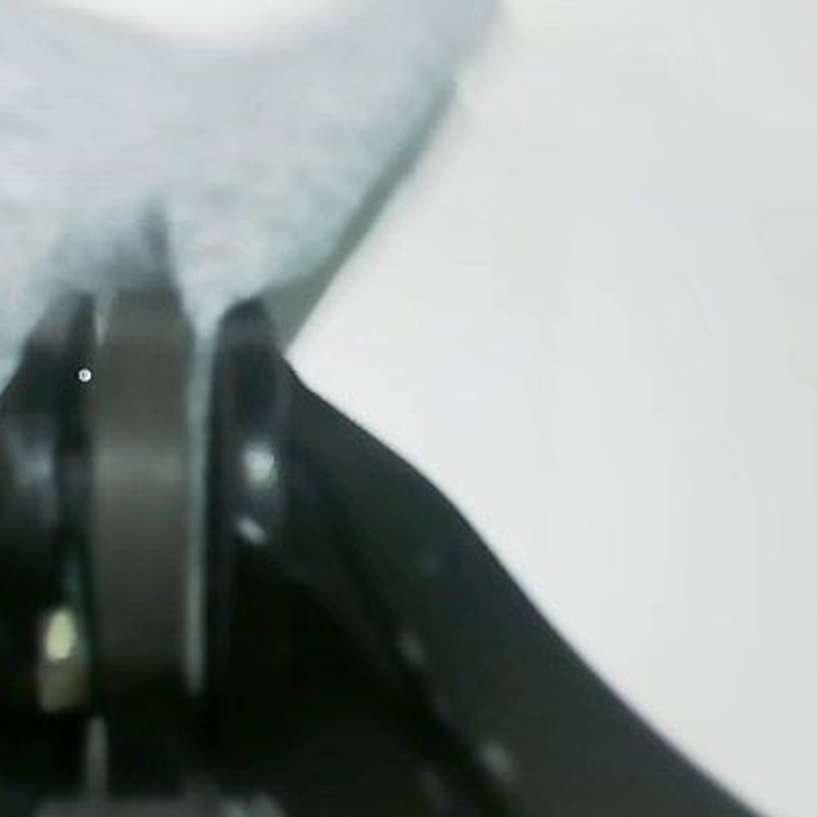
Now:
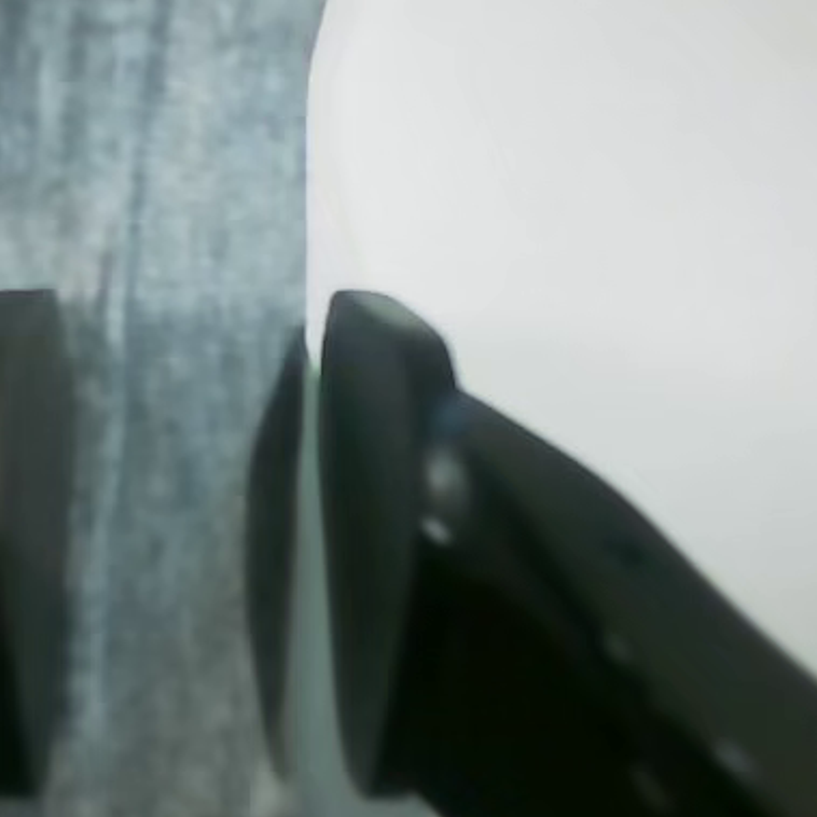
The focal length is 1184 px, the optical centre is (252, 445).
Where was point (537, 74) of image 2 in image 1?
out of view
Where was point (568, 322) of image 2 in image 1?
out of view
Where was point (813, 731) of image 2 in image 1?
on the gripper
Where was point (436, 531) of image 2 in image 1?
on the gripper
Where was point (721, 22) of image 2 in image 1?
out of view
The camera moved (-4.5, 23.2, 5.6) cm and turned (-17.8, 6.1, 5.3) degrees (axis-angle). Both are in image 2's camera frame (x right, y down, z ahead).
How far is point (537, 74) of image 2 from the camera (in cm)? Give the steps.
Same point in image 1: out of view, so can't triangulate
Depth ≈ 12.6 cm
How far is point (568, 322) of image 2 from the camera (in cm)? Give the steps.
Same point in image 1: out of view, so can't triangulate
Depth ≈ 13.0 cm
